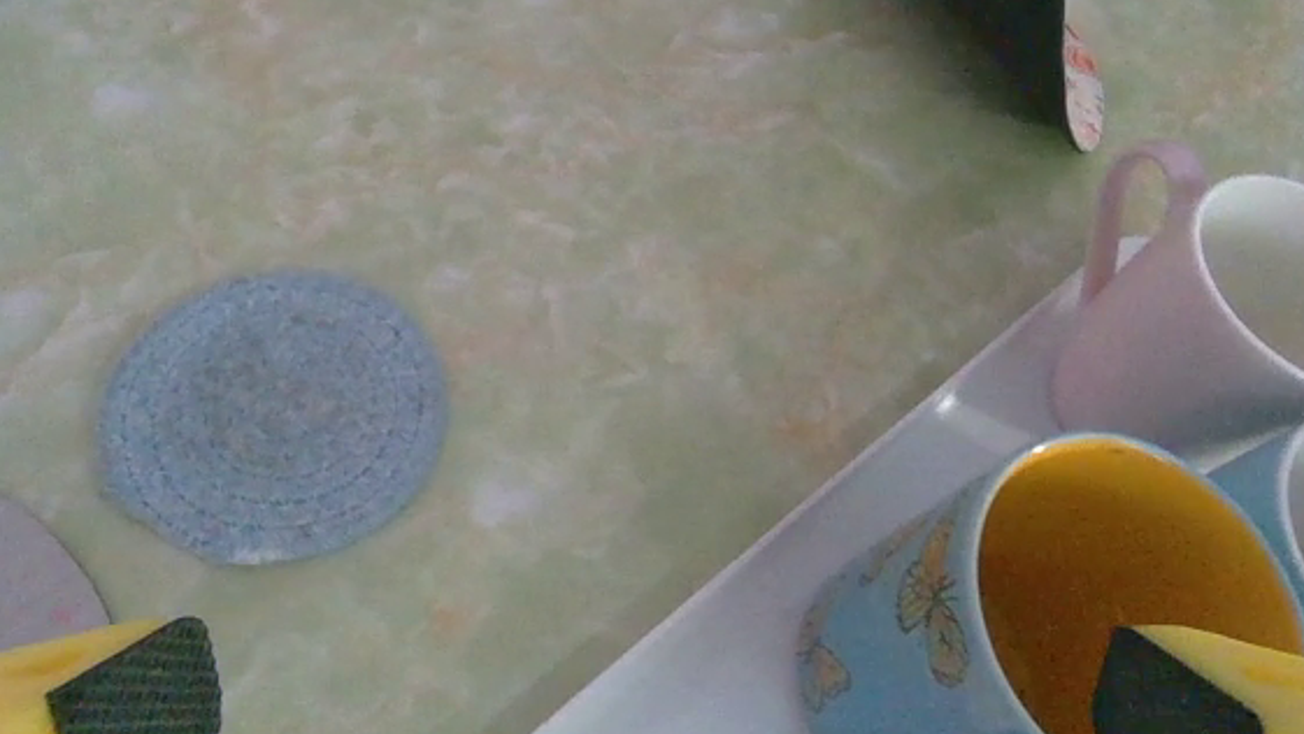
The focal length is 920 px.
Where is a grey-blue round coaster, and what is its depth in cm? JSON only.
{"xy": [273, 421], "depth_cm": 29.8}
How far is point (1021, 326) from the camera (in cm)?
37.2
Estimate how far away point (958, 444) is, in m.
0.346
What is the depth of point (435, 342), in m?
0.330
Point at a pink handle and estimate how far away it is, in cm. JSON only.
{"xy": [1181, 166], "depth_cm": 31.4}
